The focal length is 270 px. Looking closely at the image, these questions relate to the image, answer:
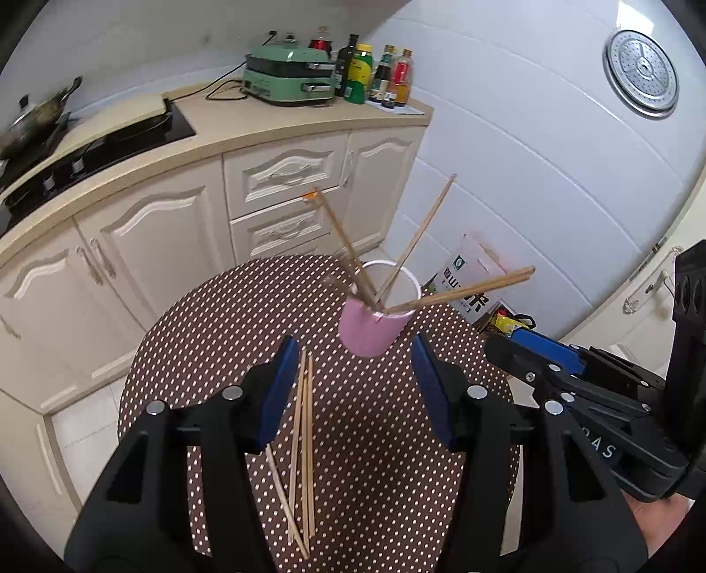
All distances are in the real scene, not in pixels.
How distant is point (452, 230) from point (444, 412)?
113.1cm

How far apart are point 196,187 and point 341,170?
19.06 inches

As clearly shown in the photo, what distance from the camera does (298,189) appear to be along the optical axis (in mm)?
806

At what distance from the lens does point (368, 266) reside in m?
0.317

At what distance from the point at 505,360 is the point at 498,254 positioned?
38.81 inches

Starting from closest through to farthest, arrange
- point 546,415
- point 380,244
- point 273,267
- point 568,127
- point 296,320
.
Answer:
point 546,415 → point 296,320 → point 273,267 → point 568,127 → point 380,244

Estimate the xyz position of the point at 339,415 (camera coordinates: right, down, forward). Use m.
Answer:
(-0.018, 0.172, 0.296)

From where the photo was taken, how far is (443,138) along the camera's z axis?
37.31 inches

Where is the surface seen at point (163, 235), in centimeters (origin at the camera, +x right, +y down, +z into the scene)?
(-49.0, -9.4, 56.9)

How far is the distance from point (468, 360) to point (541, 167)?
74.1 cm

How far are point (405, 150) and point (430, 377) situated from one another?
1.076 meters

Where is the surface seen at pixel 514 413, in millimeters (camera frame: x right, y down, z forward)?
(49, 43, 64)

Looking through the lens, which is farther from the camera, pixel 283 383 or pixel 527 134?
pixel 527 134

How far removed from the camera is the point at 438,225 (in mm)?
1160

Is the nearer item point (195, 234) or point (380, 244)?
point (195, 234)

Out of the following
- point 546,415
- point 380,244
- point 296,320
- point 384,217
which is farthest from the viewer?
point 380,244

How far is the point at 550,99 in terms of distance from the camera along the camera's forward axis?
565 millimetres

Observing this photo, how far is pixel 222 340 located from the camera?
32.4 centimetres

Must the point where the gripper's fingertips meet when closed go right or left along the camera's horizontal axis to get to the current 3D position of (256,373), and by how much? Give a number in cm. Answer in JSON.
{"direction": "left", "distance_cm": 3.5}

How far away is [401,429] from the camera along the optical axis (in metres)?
0.296

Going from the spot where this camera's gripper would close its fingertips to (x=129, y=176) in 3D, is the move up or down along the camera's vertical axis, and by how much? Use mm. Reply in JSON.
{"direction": "up", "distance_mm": 235}

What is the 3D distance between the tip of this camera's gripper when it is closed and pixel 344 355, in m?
0.233

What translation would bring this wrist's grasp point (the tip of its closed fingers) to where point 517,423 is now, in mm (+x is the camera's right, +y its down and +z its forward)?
(48, 10, -70)

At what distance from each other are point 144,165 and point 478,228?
3.649 ft

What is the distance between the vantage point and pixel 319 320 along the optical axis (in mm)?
379

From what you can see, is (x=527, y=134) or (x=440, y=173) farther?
(x=440, y=173)

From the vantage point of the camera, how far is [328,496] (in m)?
0.226
